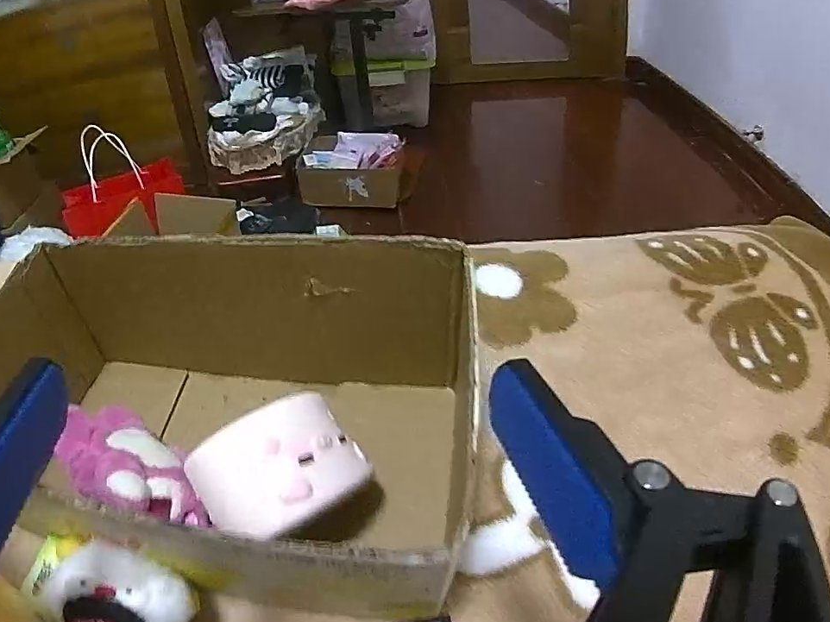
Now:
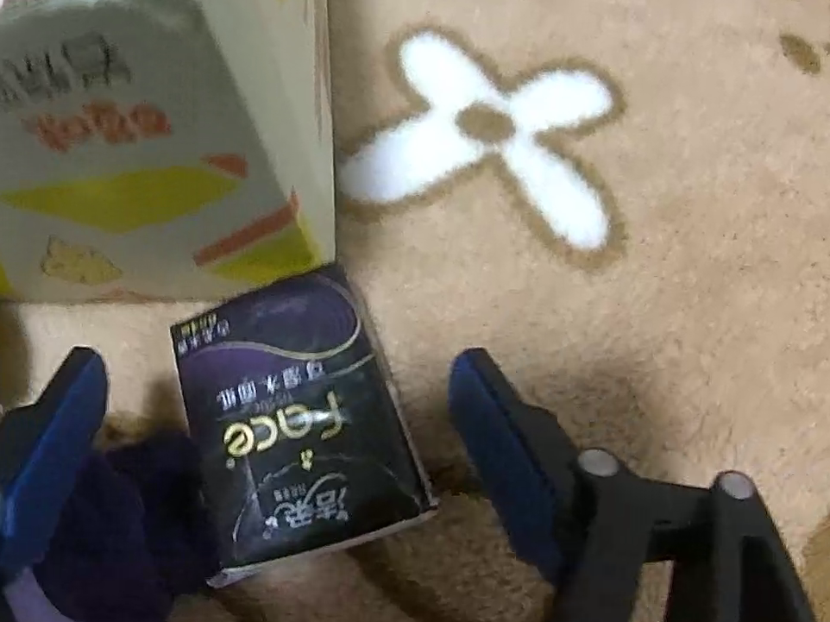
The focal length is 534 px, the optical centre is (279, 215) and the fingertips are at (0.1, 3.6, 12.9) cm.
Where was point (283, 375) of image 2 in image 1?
out of view
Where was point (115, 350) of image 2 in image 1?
out of view
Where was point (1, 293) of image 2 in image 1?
[212, 588]
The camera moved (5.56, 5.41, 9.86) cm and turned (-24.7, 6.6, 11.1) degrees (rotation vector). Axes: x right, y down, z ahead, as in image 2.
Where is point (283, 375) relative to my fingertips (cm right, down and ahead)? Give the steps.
Match in image 1: out of view, so can't triangulate
Depth ≈ 11.3 cm
Right of the camera = (x − centre x) × depth ÷ focal length = (283 − 279) × 11.3 ÷ 534 = 0.1 cm
Down from the camera = (y − centre y) × depth ÷ focal length = (375 − 215) × 11.3 ÷ 534 = 3.4 cm
Offset = (right, down, depth) − fingertips = (0.1, 3.4, 11.3) − (0.1, 3.6, 12.9) = (0.0, -0.2, -1.6) cm
Is that point where the fingertips would close? yes
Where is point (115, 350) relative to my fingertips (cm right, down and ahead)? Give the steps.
Match in image 1: out of view, so can't triangulate
Depth ≈ 15.0 cm
Right of the camera ≈ -4.9 cm
Down from the camera ≈ 4.0 cm
Offset = (right, down, depth) − fingertips = (-4.9, 4.0, 15.0) − (0.1, 3.6, 12.9) = (-5.0, 0.4, 2.1) cm
Is that point where the fingertips would close? no
